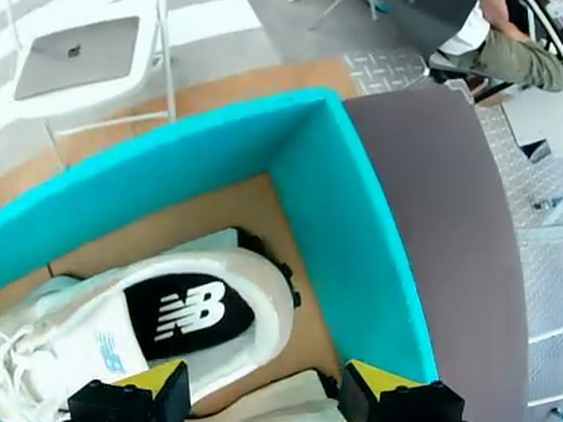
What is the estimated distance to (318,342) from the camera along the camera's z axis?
0.847 feet

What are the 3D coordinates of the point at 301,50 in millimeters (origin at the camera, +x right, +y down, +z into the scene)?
(90, -693, 1199)

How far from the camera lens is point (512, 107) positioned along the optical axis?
4.703 feet

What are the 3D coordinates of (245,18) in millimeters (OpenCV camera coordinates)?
(-144, -856, 1163)

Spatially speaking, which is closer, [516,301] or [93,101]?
[516,301]

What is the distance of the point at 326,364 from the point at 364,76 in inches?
50.57

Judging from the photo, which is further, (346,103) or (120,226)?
(346,103)

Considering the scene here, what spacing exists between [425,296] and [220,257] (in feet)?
0.82

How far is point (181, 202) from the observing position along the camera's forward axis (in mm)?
242

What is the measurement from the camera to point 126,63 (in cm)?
57.6

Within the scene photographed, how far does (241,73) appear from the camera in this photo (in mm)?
1121

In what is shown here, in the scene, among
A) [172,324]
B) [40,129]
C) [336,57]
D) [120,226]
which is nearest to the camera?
[172,324]

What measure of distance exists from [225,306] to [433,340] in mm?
248

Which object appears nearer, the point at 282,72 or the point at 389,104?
the point at 389,104

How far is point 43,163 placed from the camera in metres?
0.91

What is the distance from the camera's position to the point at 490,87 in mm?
1138

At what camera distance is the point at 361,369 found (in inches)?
3.73

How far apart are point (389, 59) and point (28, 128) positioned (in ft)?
5.29

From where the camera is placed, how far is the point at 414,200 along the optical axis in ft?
1.02

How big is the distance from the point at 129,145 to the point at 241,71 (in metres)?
1.14

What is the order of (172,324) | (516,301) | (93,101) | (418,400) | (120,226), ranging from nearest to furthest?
(418,400)
(172,324)
(120,226)
(516,301)
(93,101)

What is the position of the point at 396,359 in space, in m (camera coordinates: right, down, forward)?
(0.071, 0.087, 0.160)

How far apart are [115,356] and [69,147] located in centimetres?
106.3
